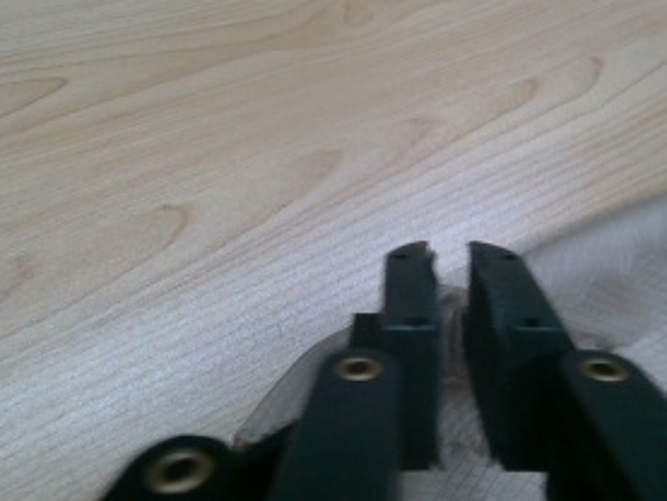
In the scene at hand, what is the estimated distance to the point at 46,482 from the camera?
12.7cm

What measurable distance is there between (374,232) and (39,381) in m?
0.095

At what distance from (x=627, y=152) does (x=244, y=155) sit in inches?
5.28

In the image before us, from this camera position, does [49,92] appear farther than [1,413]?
Yes

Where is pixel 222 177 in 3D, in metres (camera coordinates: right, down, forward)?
(-0.034, -0.023, 0.167)

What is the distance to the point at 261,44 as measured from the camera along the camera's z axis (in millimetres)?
195

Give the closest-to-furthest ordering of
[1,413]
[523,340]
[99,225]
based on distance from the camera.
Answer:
[523,340], [1,413], [99,225]

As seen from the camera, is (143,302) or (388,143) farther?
(388,143)

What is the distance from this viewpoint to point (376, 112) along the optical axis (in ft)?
0.597

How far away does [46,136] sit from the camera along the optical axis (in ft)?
0.565

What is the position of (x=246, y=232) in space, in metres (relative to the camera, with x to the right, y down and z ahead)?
(-0.025, -0.005, 0.158)

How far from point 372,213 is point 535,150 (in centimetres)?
6.5

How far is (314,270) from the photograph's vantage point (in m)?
0.153

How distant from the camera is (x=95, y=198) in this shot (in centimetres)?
16.2

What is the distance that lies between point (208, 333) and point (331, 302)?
3.4cm

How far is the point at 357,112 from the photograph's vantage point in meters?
0.182

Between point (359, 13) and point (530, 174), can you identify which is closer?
point (530, 174)

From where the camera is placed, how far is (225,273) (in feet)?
0.499

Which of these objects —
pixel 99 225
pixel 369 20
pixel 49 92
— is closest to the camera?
pixel 99 225

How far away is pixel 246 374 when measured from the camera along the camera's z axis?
0.139m

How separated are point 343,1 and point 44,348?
6.28 inches

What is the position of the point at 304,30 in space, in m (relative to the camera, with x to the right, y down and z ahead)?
(-0.010, -0.083, 0.199)
